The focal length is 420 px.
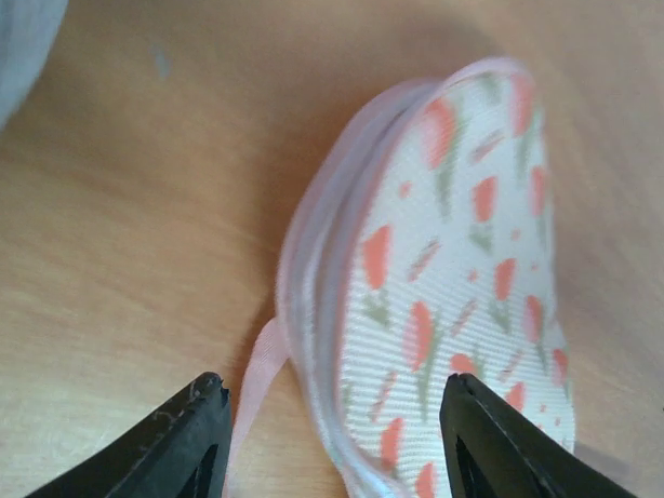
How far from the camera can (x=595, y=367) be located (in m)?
0.380

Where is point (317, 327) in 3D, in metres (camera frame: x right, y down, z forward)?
(-0.005, 0.026, 0.139)

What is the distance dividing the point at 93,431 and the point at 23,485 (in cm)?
2.3

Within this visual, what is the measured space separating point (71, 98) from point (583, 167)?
313 millimetres

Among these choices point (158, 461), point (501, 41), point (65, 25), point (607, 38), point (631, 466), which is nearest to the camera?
point (158, 461)

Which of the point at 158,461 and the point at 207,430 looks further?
the point at 207,430

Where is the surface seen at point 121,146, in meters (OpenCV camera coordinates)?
(-0.065, -0.032, 0.129)

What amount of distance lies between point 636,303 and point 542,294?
245 millimetres

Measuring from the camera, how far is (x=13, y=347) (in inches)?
4.84

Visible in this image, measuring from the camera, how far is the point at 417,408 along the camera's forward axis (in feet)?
0.600

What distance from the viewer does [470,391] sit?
83 mm

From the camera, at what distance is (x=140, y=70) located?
0.421 feet

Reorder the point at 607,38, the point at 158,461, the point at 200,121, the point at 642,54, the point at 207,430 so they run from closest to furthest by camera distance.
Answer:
the point at 158,461 → the point at 207,430 → the point at 200,121 → the point at 607,38 → the point at 642,54

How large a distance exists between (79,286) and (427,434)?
0.154 metres

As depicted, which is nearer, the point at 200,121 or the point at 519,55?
the point at 200,121

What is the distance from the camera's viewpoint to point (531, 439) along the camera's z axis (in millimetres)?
65

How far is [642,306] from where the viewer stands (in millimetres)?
427

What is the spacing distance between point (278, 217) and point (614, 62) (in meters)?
0.289

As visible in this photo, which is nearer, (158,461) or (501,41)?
(158,461)

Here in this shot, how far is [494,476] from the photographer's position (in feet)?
0.234

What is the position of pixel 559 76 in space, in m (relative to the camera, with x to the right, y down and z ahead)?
(0.143, -0.109, 0.262)

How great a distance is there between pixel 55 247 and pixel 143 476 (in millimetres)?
90

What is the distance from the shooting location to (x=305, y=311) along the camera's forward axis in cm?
13.8
